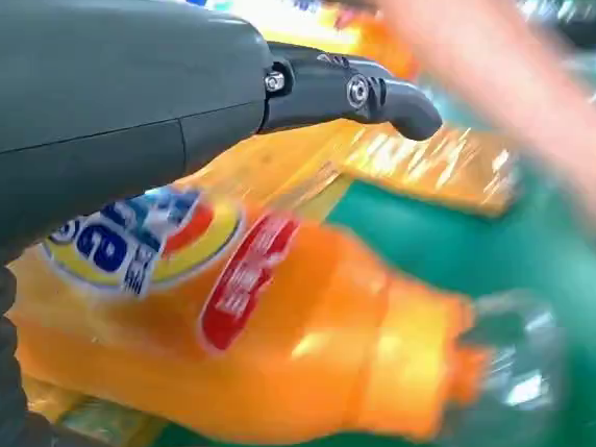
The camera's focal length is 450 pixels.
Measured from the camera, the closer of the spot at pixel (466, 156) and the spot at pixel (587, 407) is the spot at pixel (587, 407).
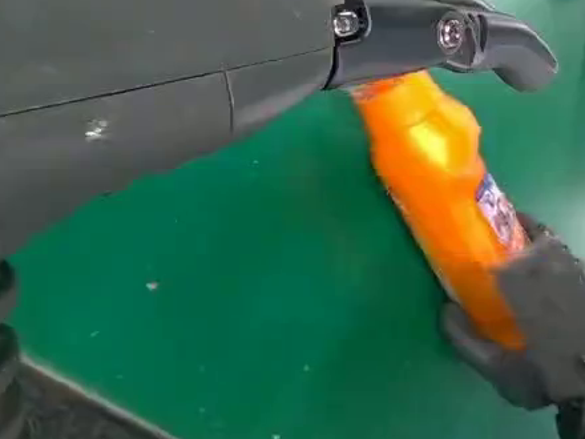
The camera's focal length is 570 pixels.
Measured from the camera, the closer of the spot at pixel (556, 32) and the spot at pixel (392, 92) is the spot at pixel (392, 92).
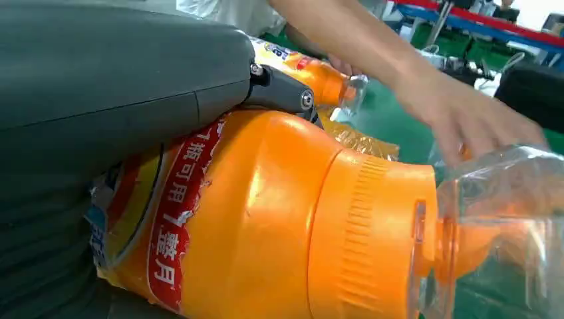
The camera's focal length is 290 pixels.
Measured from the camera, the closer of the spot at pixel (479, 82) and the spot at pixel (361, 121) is the spot at pixel (361, 121).
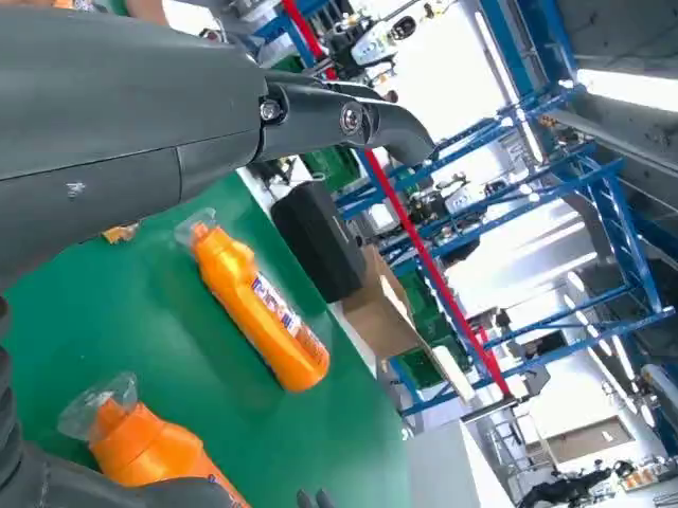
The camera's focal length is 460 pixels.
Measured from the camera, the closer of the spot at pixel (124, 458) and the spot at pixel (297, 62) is the spot at pixel (124, 458).
